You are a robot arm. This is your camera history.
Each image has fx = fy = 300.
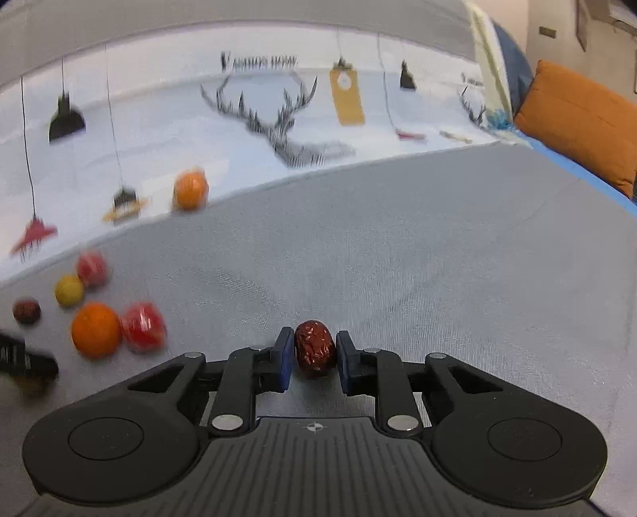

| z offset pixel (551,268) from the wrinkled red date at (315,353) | 101 mm |
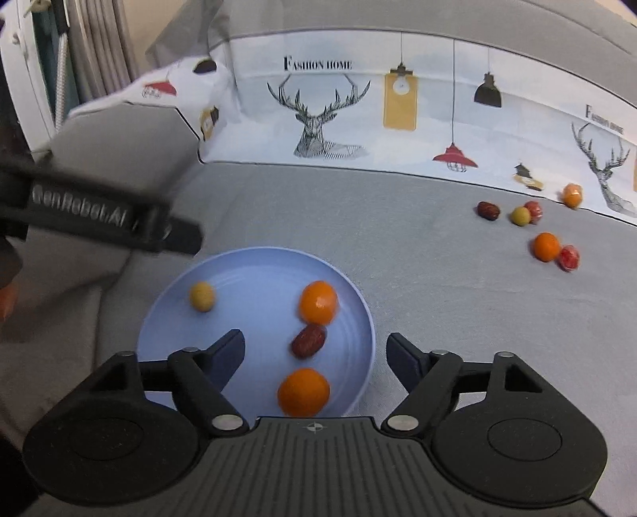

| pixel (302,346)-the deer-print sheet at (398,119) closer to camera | pixel (302,346) |
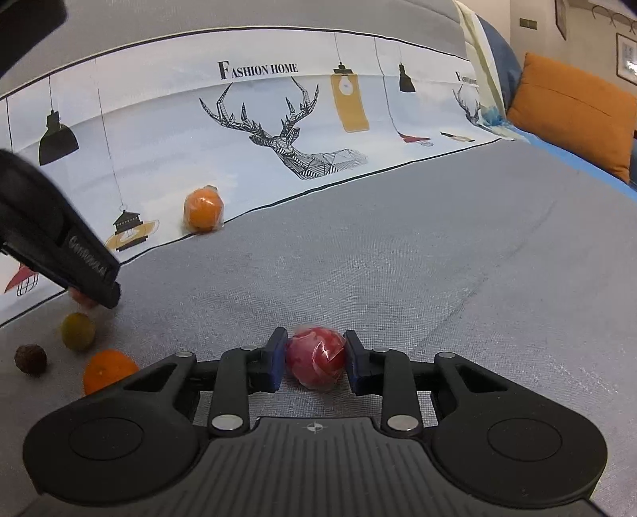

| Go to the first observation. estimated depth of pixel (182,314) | 179 mm |
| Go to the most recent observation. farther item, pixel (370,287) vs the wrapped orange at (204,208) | the wrapped orange at (204,208) |
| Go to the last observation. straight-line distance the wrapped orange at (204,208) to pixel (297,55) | 318 mm |
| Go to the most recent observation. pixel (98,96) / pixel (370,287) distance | 382 mm |
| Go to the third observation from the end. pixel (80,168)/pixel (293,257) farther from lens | pixel (80,168) |
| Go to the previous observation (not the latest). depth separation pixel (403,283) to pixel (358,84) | 184 mm |
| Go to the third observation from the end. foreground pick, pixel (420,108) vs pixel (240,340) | pixel (240,340) |
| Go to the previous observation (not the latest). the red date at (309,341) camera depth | 228 mm |
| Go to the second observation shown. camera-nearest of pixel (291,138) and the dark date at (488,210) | the dark date at (488,210) |
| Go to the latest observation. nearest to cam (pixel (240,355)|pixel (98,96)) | pixel (240,355) |
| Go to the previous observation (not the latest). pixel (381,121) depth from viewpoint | 483 mm |
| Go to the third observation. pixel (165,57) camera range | 280 mm |
